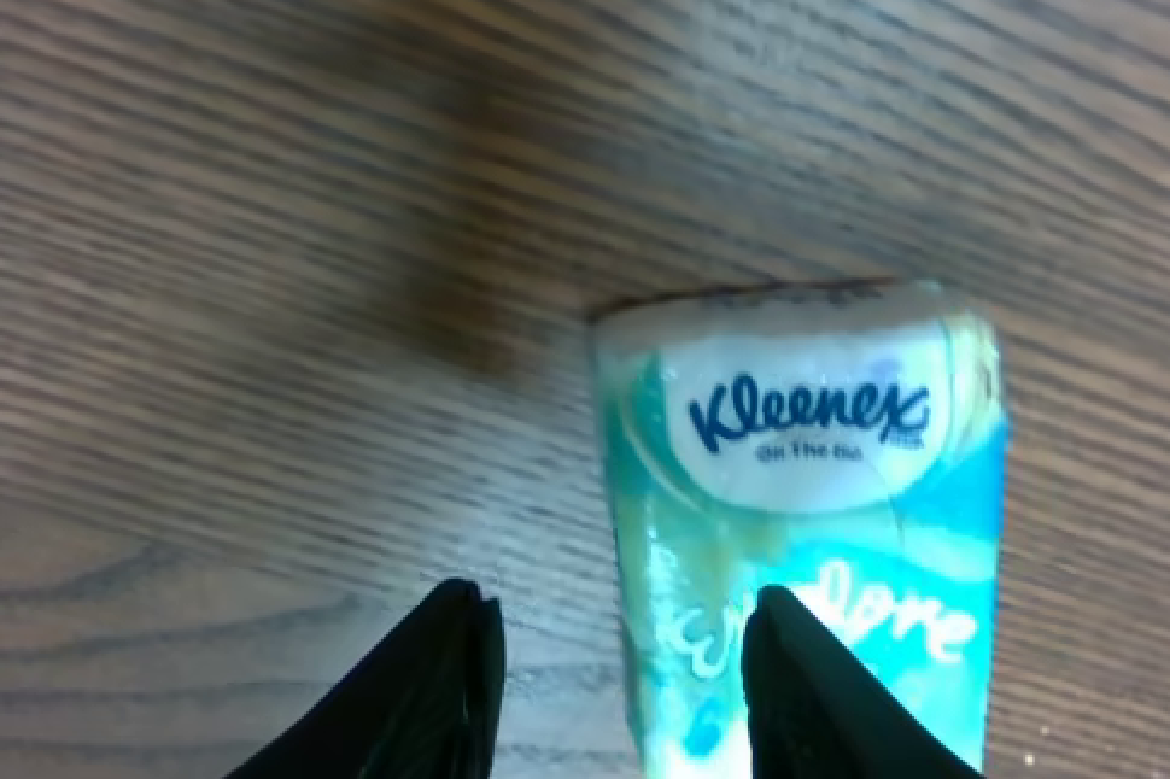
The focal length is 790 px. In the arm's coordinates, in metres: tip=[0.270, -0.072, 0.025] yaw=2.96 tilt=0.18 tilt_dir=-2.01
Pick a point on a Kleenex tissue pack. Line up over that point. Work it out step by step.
Kleenex tissue pack: pixel (809, 478)
Where the gripper would land: (603, 557)
Error right in the image ~ 0.026 m
Error up in the image ~ 0.014 m
Image right, in the arm's axes = (cos(yaw), sin(yaw)) = (cos(2.96), sin(2.96)) = (-0.984, 0.181)
Image up, in the arm's axes = (-sin(yaw), cos(yaw)) = (-0.181, -0.984)
Move = error right * image right + error up * image up = 0.026 * (-0.984, 0.181) + 0.014 * (-0.181, -0.984) = (-0.028, -0.009) m
Target = tip + move = (0.270, -0.072) + (-0.028, -0.009) = (0.242, -0.081) m
Length of the move = sqrt((-0.028)**2 + (-0.009)**2) = 0.029 m
Lined up to begin with (within 0.02 m)? 0.029 >= 0.02, so no
